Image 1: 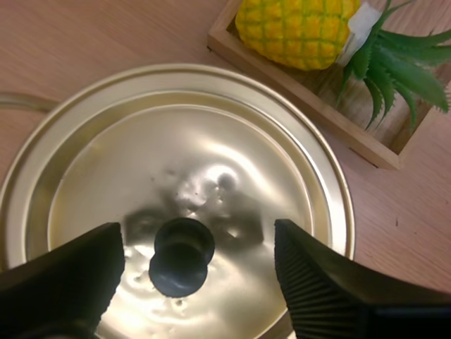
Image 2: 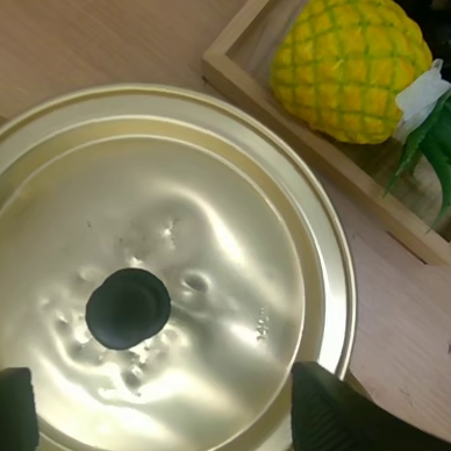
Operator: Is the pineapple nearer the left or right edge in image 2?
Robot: right
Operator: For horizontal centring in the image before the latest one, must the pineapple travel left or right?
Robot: left
